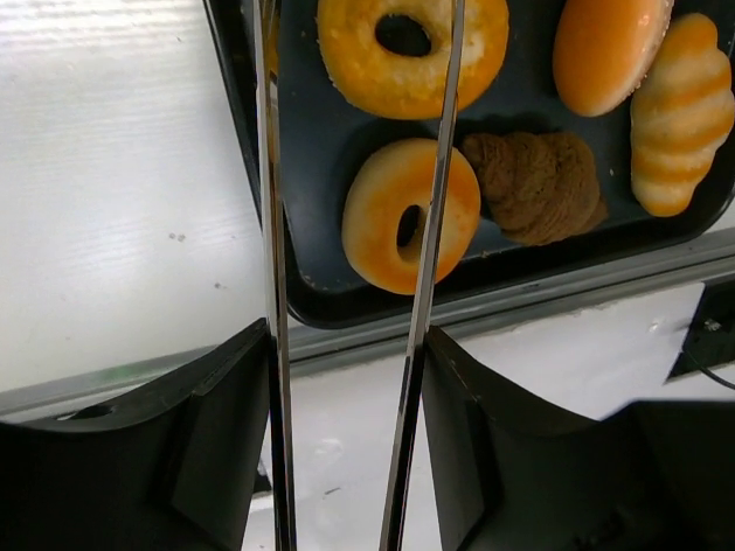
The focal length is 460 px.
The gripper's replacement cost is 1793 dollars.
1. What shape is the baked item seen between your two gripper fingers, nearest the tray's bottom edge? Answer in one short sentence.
It is a ring with a hole in the middle.
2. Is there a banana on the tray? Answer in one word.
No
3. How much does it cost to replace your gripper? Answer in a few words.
1793 dollars
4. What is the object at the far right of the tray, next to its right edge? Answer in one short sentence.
It is a pale, golden-striped bread roll that looks like a croissant.
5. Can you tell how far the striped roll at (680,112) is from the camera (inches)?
Roughly 11.2 inches from the viewpoint.
